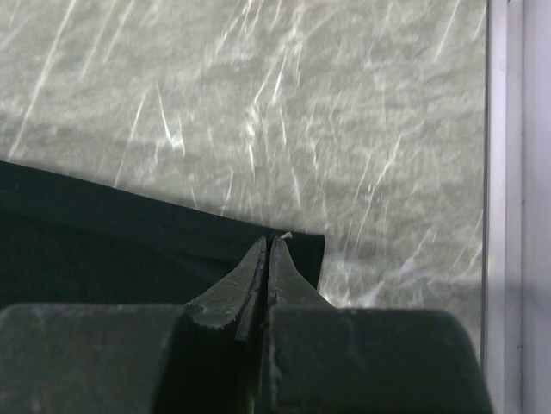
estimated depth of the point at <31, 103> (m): 0.294
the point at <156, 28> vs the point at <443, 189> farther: point at <156, 28>
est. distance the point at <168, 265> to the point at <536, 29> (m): 0.295
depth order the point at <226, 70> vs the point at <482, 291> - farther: point at <226, 70>
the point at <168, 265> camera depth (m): 0.214
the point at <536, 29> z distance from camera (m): 0.231
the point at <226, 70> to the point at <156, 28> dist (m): 0.078
